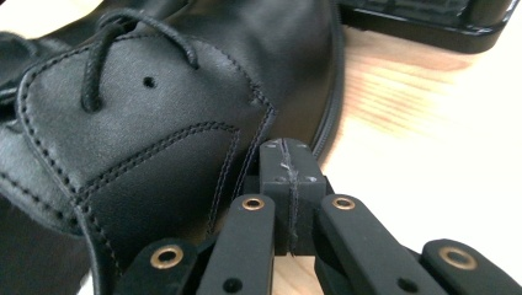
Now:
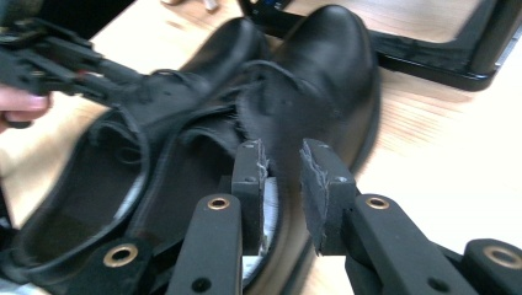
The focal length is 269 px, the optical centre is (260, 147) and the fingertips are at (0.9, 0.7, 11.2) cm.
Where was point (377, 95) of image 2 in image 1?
[338, 65]
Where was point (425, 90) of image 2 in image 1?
[406, 55]
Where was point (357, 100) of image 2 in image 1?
[305, 75]
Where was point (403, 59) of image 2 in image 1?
[377, 13]
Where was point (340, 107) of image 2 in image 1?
[272, 87]
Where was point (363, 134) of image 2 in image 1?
[316, 122]
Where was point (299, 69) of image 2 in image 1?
[215, 30]
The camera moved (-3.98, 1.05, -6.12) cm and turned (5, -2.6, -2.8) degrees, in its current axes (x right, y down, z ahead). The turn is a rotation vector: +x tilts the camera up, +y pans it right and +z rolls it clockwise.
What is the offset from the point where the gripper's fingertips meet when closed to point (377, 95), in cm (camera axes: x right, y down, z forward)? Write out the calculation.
Same point in image 1: (338, 65)
Lens distortion: small
With the camera's turn undone = (338, 65) rotated by (-5, 2.6, 2.8) degrees = (353, 93)
Shift in x = 353 - 377 = -24 px
Pixels from centre = 353 - 260 = 93 px
Depth = (focal length · move right - pixels from centre · move ahead) / shift = (269 · (-3.98) - 93 · (-6.12)) / (-24) = (-1070.62 - (-569.16)) / (-24) = -501.46 / (-24) = 20.9 cm
Right of the camera = (x - centre x) · depth / focal length = (377 - 260) · 20.9 / 269 = 9.1 cm
Down from the camera = (y - centre y) · depth / focal length = (95 - 147) · 20.9 / 269 = -4.0 cm
From the fingertips = (right, down, depth) - fingertips = (9.1, -4.0, 20.9) - (0.9, 0.7, 11.2) = (8.2, -4.7, 9.7) cm
Between the fingers? no
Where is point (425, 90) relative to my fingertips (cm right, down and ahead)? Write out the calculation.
Same point in image 1: (406, 55)
Lens distortion: small
With the camera's turn undone = (406, 55) rotated by (-5, 2.6, 2.8) degrees = (422, 86)
Shift in y = 86 - 90 = -4 px, too small to triangulate
Depth by eye ≈ 21.7 cm
Right of the camera ≈ 13.5 cm
Down from the camera ≈ -4.6 cm
From the fingertips = (right, down, depth) - fingertips = (13.5, -4.6, 21.7) - (0.9, 0.7, 11.2) = (12.6, -5.3, 10.5) cm
Between the fingers? no
